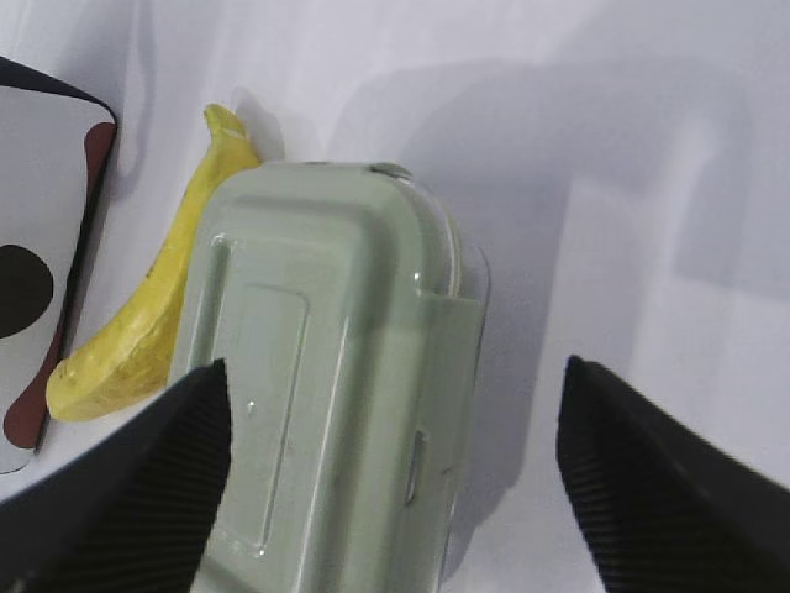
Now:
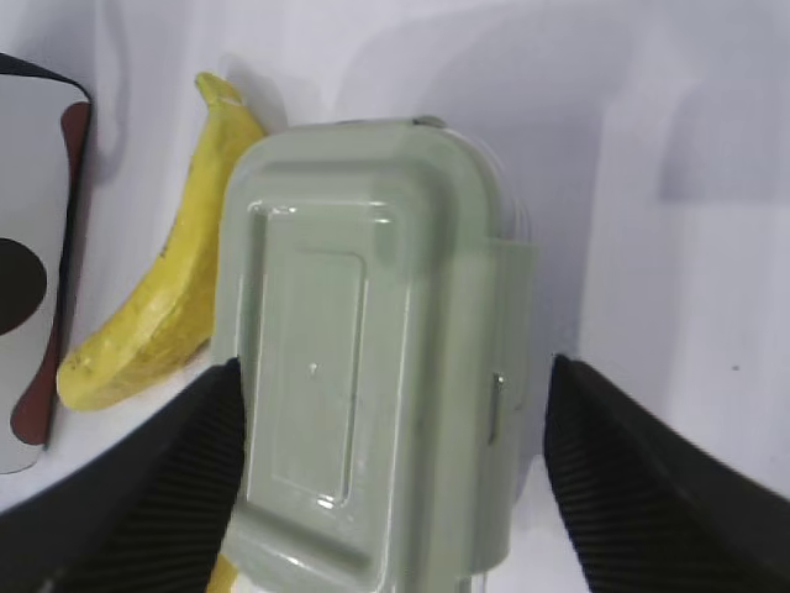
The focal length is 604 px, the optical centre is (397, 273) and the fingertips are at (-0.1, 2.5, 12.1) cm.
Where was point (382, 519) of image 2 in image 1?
[293, 573]
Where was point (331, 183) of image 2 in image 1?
[288, 221]
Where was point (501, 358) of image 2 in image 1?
[428, 418]
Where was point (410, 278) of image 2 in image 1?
[347, 325]
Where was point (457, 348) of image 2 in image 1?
[384, 402]
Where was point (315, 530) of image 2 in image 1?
[233, 573]
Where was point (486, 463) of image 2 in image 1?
[402, 526]
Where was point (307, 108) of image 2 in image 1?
[304, 145]
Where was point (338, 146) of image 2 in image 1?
[299, 183]
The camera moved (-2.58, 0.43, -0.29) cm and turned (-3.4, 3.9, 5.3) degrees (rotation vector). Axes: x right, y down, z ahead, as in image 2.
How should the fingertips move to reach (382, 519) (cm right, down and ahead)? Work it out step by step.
Same point in image 1: (293, 573)
Lens distortion: small
Corrected for the turn = (293, 573) rotated by (3.4, -3.9, -5.3) degrees = (280, 543)
Disparity in x = 280 - 382 = -102 px
Pixels from centre = 280 - 397 = -117 px
Depth = (focal length * move right - pixels from centre * move ahead) / disparity = (604 * (-2.58) - (-117) * (-0.29)) / (-102) = (-1558.32 - 33.93) / (-102) = -1592.25 / (-102) = 15.6 cm
Right of the camera = (x - centre x) * depth / focal length = (382 - 397) * 15.6 / 604 = -0.4 cm
Down from the camera = (y - centre y) * depth / focal length = (519 - 273) * 15.6 / 604 = 6.4 cm
Offset = (right, down, depth) - fingertips = (-0.4, 6.4, 15.6) - (-0.1, 2.5, 12.1) = (-0.3, 3.9, 3.5) cm
Would the fingertips close on that exact spot? no
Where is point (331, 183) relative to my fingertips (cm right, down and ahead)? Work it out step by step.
Same point in image 1: (288, 221)
Lens distortion: small
Corrected for the turn = (288, 221) rotated by (3.4, -3.9, -5.3) degrees = (238, 196)
Disparity in x = 238 - 331 = -93 px
Pixels from centre = 238 - 397 = -159 px
Depth = (focal length * move right - pixels from centre * move ahead) / disparity = (604 * (-2.58) - (-159) * (-0.29)) / (-93) = (-1558.32 - 46.11) / (-93) = -1604.43 / (-93) = 17.3 cm
Right of the camera = (x - centre x) * depth / focal length = (331 - 397) * 17.3 / 604 = -1.9 cm
Down from the camera = (y - centre y) * depth / focal length = (183 - 273) * 17.3 / 604 = -2.6 cm
Offset = (right, down, depth) - fingertips = (-1.9, -2.6, 17.3) - (-0.1, 2.5, 12.1) = (-1.8, -5.1, 5.2) cm
Would the fingertips close on that exact spot? no
